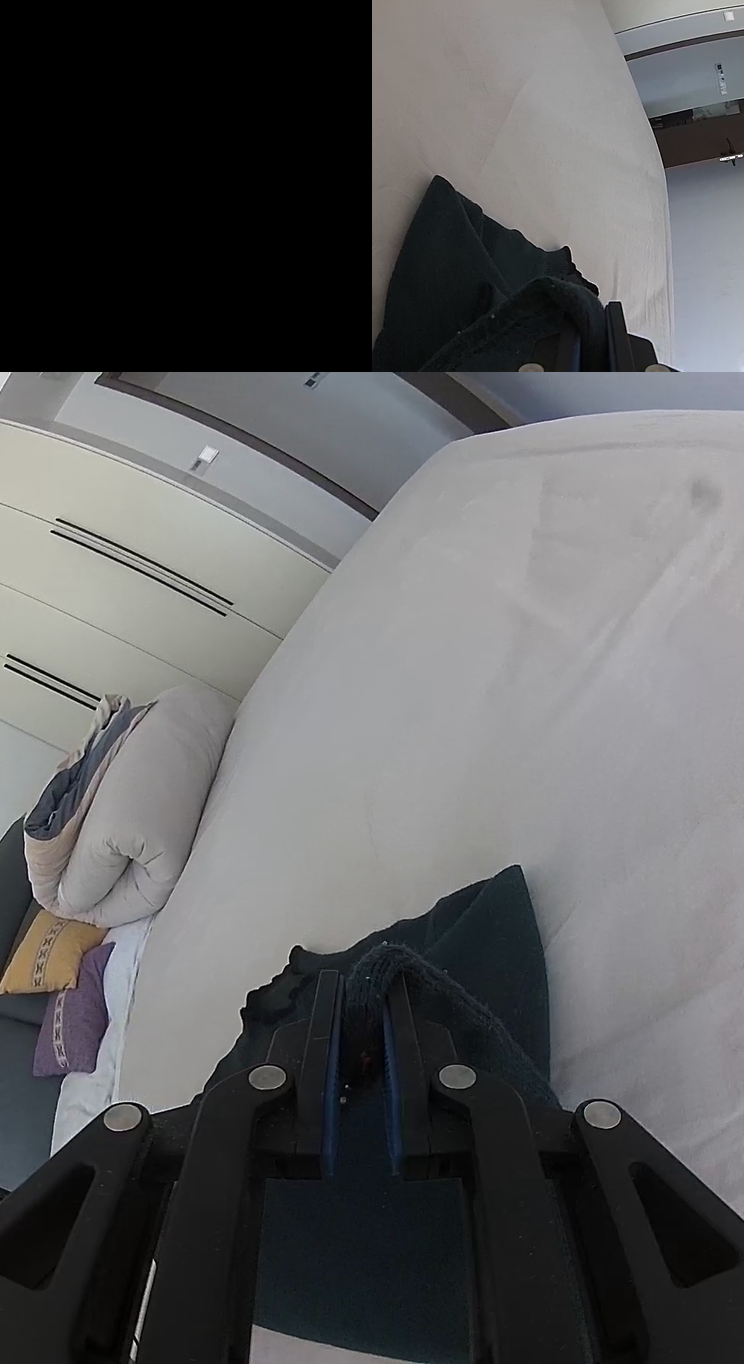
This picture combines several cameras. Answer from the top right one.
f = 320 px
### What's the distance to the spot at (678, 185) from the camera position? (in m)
roughly 2.38m

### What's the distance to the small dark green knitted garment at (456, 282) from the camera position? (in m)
roughly 0.22m

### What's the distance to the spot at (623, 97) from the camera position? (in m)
roughly 1.05m

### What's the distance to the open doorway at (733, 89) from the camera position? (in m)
roughly 3.47m

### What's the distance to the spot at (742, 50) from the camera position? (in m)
roughly 3.07m

